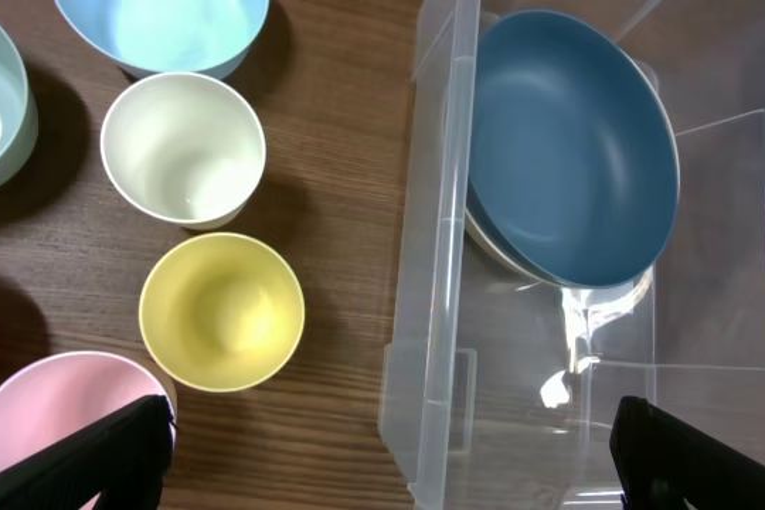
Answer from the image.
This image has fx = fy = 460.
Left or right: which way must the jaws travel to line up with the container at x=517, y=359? right
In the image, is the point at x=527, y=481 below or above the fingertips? below
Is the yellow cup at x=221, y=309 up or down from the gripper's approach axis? down
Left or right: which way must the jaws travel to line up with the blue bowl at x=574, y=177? right
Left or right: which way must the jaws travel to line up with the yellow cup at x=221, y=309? left
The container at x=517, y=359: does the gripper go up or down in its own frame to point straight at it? down
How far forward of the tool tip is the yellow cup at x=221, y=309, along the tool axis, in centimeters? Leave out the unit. 17.9
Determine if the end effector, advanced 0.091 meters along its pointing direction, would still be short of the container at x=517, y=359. yep
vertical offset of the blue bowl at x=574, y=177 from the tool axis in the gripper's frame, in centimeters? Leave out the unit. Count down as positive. 3.4
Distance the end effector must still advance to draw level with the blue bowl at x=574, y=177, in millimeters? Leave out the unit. 291
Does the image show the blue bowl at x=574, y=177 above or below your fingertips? above
